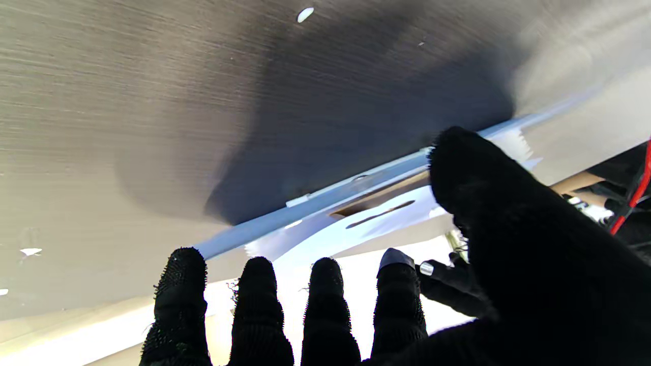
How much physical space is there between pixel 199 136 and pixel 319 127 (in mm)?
81

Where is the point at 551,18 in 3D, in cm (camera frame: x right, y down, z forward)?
(14.4, -10.3, 17.1)

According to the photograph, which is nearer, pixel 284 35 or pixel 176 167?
pixel 284 35

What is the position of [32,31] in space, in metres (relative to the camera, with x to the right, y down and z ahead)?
(-0.107, -0.056, 0.100)

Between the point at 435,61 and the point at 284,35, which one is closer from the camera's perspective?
the point at 284,35

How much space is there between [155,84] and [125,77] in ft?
0.041

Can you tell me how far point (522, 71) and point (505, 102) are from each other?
0.040 metres

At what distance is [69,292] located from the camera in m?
0.364

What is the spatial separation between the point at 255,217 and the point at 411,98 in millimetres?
209

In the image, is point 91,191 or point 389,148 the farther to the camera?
point 389,148

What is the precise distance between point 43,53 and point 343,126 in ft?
0.538

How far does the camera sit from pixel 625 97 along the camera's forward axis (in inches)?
12.67

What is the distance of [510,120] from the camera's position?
286mm

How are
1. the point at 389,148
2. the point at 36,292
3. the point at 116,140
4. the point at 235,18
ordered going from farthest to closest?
1. the point at 36,292
2. the point at 389,148
3. the point at 116,140
4. the point at 235,18

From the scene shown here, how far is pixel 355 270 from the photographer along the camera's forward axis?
75.6 centimetres

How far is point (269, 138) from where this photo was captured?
0.198 meters

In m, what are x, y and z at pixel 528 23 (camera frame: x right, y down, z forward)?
(0.128, -0.099, 0.169)

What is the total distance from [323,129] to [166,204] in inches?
5.87

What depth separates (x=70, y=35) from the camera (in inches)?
4.15

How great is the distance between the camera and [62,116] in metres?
0.135

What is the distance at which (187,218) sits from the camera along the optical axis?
0.899ft

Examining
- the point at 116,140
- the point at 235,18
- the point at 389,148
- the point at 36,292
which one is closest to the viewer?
the point at 235,18

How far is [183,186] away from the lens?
0.222m
